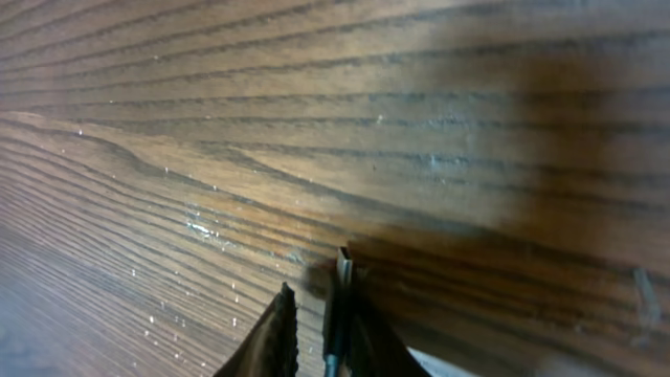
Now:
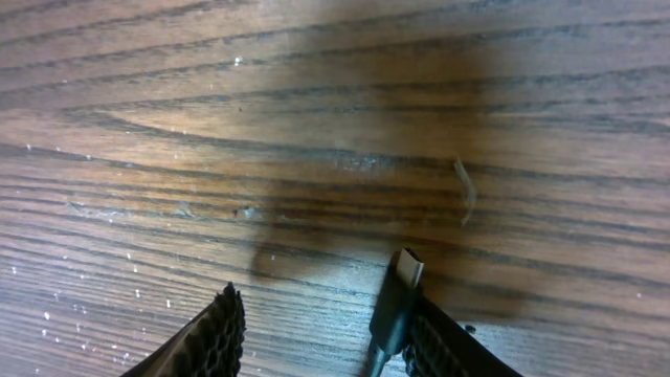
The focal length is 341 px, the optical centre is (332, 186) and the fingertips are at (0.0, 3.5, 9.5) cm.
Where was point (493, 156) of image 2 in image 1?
out of view
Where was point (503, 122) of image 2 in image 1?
out of view
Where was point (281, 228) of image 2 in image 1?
[395, 296]
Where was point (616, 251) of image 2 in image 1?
out of view
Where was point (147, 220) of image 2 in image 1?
[257, 256]
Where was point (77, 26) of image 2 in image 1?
[229, 70]
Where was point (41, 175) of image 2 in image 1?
[172, 196]
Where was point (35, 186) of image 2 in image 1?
[164, 205]
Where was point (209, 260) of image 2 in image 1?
[311, 309]
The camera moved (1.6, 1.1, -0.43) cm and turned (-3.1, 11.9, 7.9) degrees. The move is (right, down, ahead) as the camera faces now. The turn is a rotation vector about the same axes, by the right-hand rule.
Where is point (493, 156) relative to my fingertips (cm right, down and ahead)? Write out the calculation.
Match in image 1: out of view, so can't triangulate
Estimated depth: about 7.9 cm
Right of the camera = (x - centre x) * depth / focal length = (493 - 332) * 7.9 / 341 = 3.7 cm
Down from the camera = (y - centre y) * depth / focal length = (156 - 186) * 7.9 / 341 = -0.7 cm
Offset = (right, down, depth) - fingertips = (3.7, -0.7, 7.9) - (0.0, 3.5, 9.5) = (3.7, -4.2, -1.6) cm
Between the fingers? no
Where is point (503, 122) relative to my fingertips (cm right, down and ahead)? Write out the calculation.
Match in image 1: out of view, so can't triangulate
Estimated depth: about 7.7 cm
Right of the camera = (x - centre x) * depth / focal length = (503 - 332) * 7.7 / 341 = 3.9 cm
Down from the camera = (y - centre y) * depth / focal length = (122 - 186) * 7.7 / 341 = -1.4 cm
Offset = (right, down, depth) - fingertips = (3.9, -1.4, 7.7) - (0.0, 3.5, 9.5) = (3.9, -4.9, -1.8) cm
Between the fingers? no
